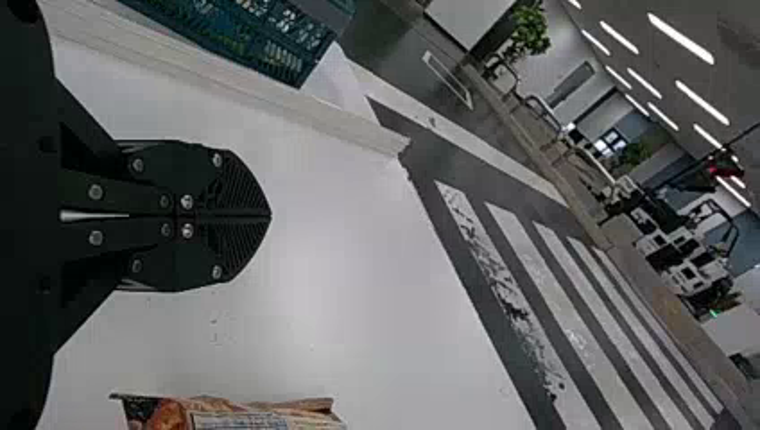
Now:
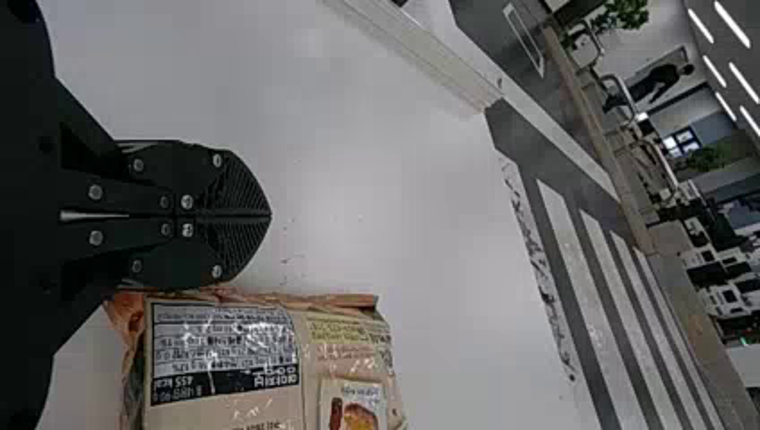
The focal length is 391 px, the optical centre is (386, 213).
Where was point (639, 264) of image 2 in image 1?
[600, 261]
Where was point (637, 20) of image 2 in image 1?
[541, 46]
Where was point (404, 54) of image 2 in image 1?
[312, 125]
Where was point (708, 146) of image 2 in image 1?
[633, 141]
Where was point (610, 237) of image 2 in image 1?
[567, 242]
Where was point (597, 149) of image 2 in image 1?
[537, 164]
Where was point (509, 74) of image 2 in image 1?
[441, 112]
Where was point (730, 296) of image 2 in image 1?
[689, 273]
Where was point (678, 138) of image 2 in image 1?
[606, 140]
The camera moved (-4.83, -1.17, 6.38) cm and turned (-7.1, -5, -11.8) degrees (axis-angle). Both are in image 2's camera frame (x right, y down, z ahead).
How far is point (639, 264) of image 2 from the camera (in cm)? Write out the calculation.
In image 1: (600, 261)
Lens distortion: small
Corrected for the turn = (600, 261) rotated by (7.1, 5, 11.8) degrees = (633, 262)
Disparity in x = 633 - 639 = -6 px, too small to triangulate
Estimated depth: about 492.5 cm
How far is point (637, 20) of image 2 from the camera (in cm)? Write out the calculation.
In image 1: (541, 46)
Lens distortion: small
Corrected for the turn = (541, 46) rotated by (7.1, 5, 11.8) degrees = (633, 20)
Disparity in x = 633 - 637 = -4 px, too small to triangulate
Estimated depth: about 708.8 cm
